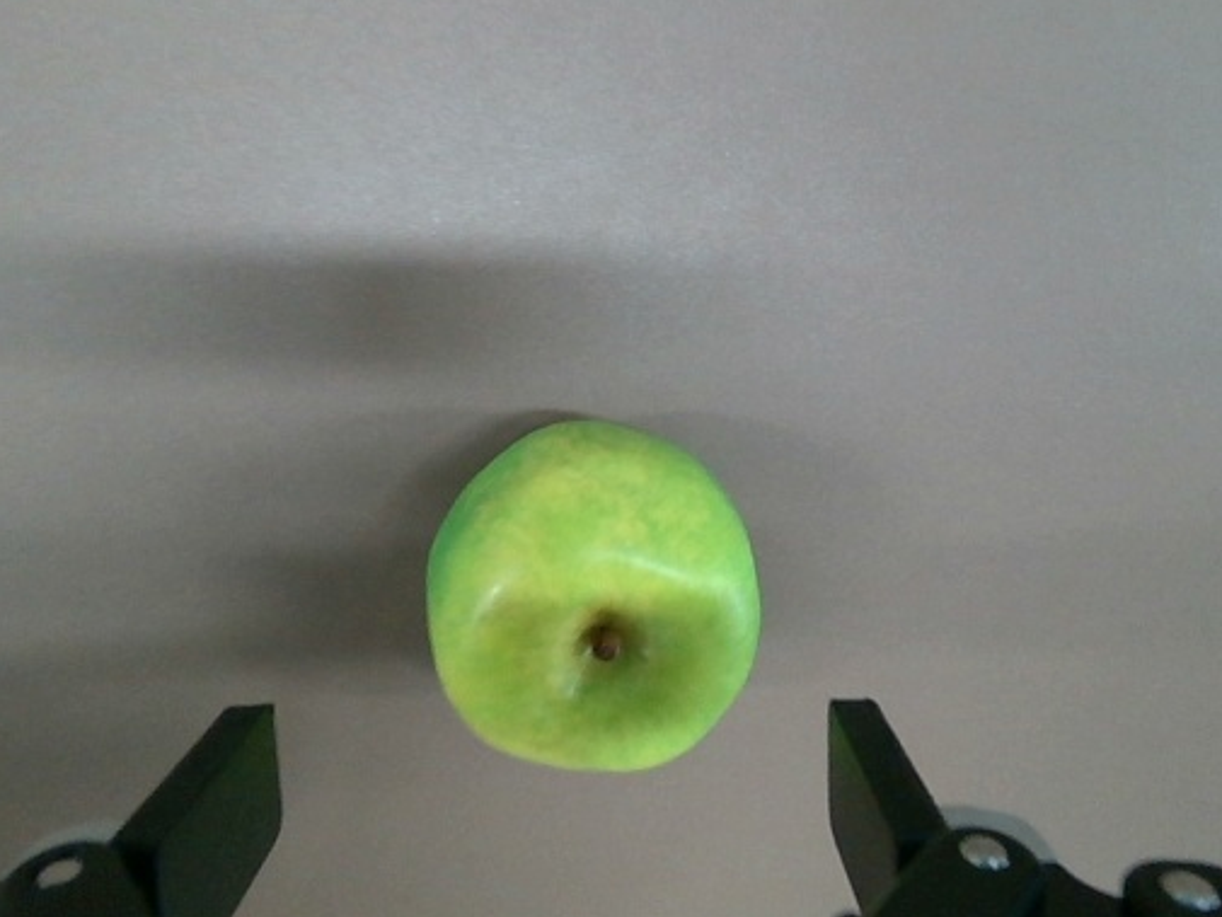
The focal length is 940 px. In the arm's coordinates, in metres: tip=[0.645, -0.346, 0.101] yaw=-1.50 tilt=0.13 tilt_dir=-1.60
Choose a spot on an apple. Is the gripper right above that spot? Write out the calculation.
Apple: pixel (591, 567)
Spot straight below the gripper: (540, 630)
Error right in the image ≈ 0.011 m
Error up in the image ≈ 0.014 m
Image right, in the arm's axes = (cos(yaw), sin(yaw)) = (cos(-1.50), sin(-1.50)) = (0.071, -0.997)
Image up, in the arm's axes = (-sin(yaw), cos(yaw)) = (0.997, 0.071)
Move = error right × image right + error up × image up = 0.011 × (0.071, -0.997) + 0.014 × (0.997, 0.071) = (0.015, -0.010) m
Target = tip + move = (0.645, -0.346) + (0.015, -0.010) = (0.660, -0.356) m
Distance to move = √(0.015² + (-0.010)²) = 0.018 m
Lined up (within 0.02 m)? 0.018 < 0.02, so yes
